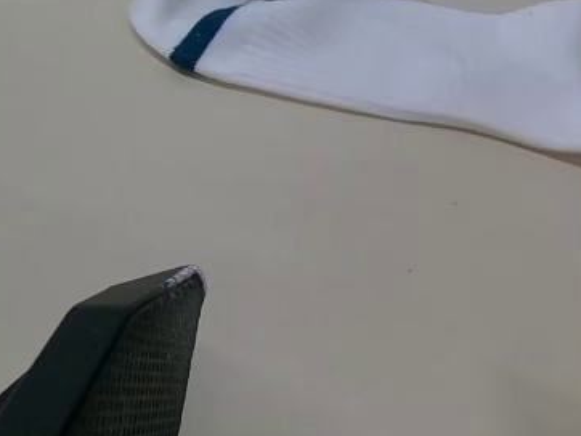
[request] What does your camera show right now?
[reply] A white sock with a dark blue stripe lies on a plain beige surface, with a black gripper finger at the lower left.
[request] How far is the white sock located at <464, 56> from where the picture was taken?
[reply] 23.2 cm.
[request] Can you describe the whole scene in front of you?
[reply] I'm looking at a plain, light beige surface with a couple of tiny dark specks on it. A white sock with a dark blue stripe lies across the top, running out of view on the right. One of my black, textured gripper fingers, with a worn-looking tip, reaches in from the lower left.
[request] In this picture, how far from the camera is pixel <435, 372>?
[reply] 14.0 cm.
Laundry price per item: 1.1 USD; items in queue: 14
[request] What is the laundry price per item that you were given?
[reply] The laundry price is 1.1 USD per item.
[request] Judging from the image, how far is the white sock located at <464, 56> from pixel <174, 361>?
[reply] 18.2 cm.
